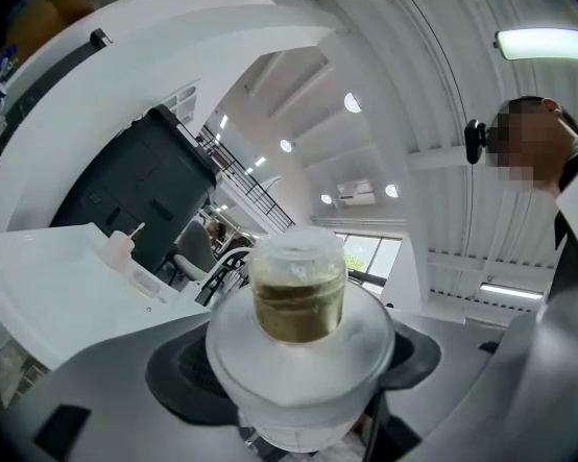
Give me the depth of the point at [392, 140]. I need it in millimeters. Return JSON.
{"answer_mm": 1149}
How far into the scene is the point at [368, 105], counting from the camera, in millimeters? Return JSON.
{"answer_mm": 1035}
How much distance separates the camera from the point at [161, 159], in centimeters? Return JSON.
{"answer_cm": 53}
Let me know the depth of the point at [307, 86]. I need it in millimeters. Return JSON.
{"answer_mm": 3862}
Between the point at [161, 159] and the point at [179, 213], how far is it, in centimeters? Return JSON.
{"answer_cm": 25}
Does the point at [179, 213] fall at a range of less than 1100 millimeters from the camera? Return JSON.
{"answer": true}
